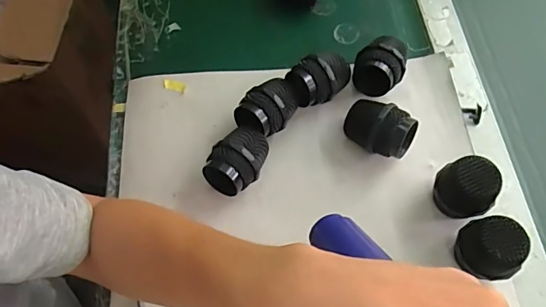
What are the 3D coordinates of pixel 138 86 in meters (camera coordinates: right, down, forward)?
(-0.147, -0.073, 0.474)

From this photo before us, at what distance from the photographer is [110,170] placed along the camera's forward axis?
43.9 cm

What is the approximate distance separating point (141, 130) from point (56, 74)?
52.6cm

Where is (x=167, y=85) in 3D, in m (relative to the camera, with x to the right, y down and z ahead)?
(-0.113, -0.073, 0.471)

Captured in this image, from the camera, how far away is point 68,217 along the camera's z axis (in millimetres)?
301

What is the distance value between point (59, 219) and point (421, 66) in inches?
14.94

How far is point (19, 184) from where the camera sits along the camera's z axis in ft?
0.912

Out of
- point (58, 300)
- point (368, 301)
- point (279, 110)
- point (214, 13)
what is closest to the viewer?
point (368, 301)

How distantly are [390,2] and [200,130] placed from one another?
26.4 centimetres

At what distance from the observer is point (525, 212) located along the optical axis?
0.431 metres

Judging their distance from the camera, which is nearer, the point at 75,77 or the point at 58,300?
the point at 58,300

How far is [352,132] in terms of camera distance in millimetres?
429

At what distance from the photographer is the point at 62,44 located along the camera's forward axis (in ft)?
2.603

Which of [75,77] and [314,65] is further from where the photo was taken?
[75,77]

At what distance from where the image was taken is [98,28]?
0.855 meters

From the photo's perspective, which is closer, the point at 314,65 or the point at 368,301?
the point at 368,301

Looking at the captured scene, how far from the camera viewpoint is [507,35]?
21.07 inches

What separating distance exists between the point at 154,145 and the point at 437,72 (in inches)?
12.01

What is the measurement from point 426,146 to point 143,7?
0.367 metres

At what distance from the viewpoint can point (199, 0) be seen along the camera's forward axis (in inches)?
21.18

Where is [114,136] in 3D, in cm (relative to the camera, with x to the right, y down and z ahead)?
(-16.6, -1.8, 45.4)

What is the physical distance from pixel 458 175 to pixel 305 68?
167 millimetres

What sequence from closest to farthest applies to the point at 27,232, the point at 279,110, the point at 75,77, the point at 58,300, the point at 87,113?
1. the point at 27,232
2. the point at 279,110
3. the point at 58,300
4. the point at 75,77
5. the point at 87,113
